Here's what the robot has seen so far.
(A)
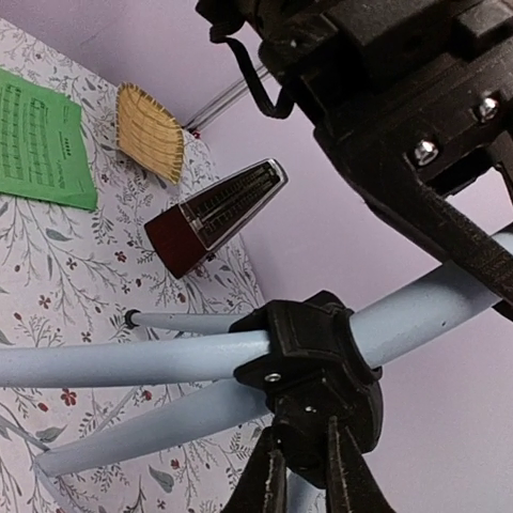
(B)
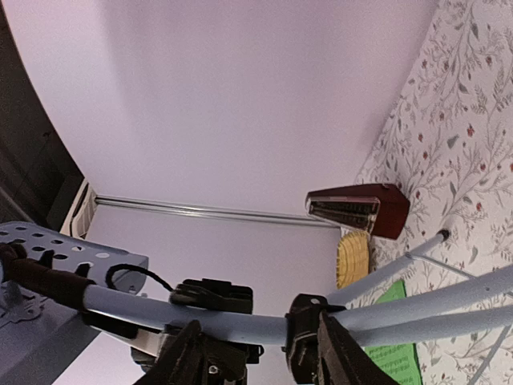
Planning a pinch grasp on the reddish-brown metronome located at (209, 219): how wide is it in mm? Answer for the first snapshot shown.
74mm
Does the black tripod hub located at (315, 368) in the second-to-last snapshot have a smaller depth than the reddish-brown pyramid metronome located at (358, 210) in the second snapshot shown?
Yep
